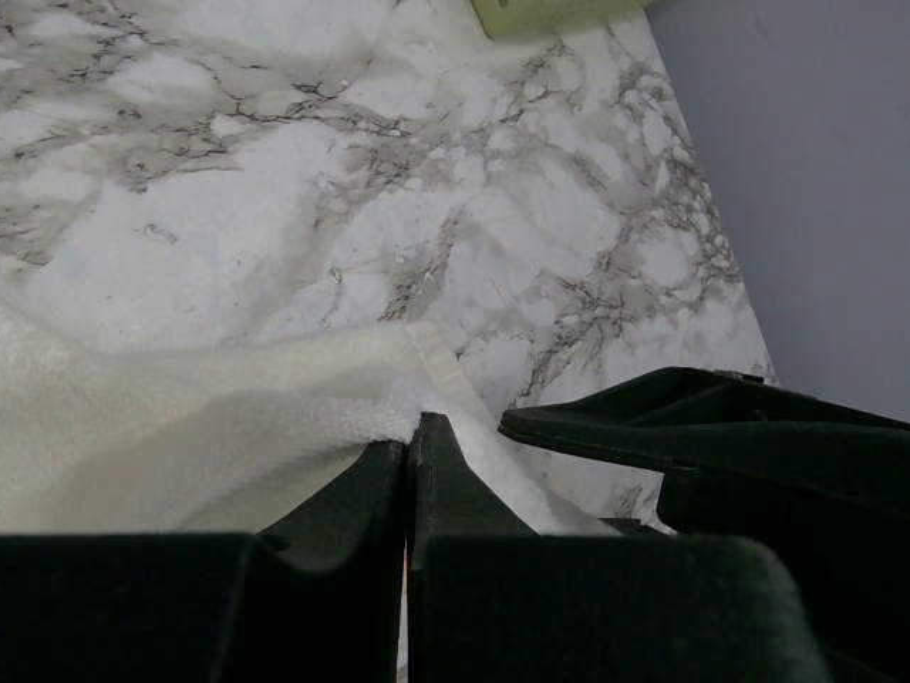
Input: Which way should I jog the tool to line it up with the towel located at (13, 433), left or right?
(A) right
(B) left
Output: B
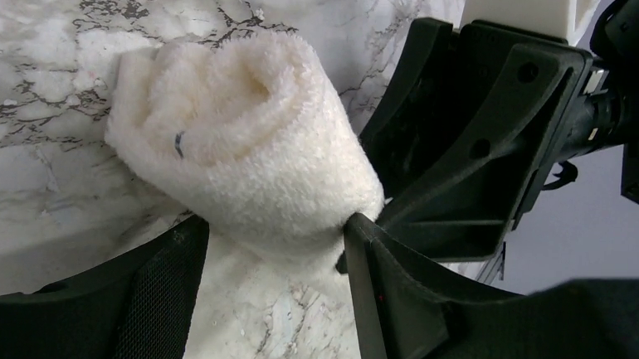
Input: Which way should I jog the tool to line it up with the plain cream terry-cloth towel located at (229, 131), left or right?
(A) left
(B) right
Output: A
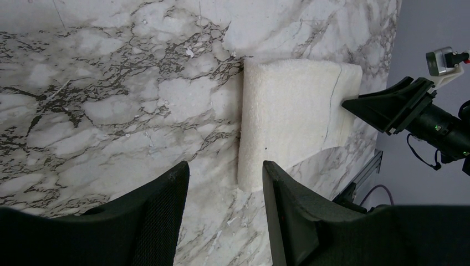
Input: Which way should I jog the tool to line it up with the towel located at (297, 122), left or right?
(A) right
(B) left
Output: A
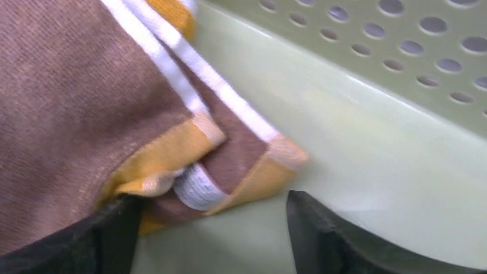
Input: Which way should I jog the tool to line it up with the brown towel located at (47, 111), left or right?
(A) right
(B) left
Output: B
